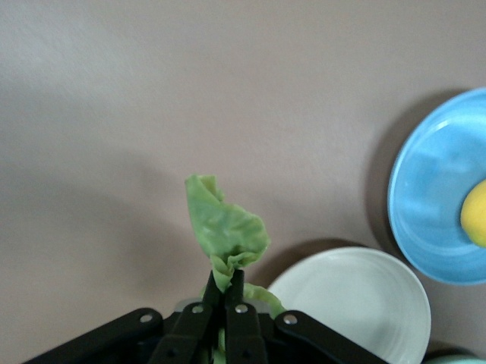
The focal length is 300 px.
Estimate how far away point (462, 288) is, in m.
0.33
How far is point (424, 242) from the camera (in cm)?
30.6
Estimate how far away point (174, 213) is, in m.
0.27
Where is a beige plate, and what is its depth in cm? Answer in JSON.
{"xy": [357, 302], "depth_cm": 31.1}
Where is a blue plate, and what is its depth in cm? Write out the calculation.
Location: (433, 205)
Endpoints: (436, 108), (436, 280)
Span in pixels = 280 - 108 = 172 px
True span ≈ 17.1 cm
Distance = focal length × true span / span in pixels = 300 × 17.1 / 172 = 29.8 cm
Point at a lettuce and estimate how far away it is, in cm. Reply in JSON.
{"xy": [226, 232], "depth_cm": 14.8}
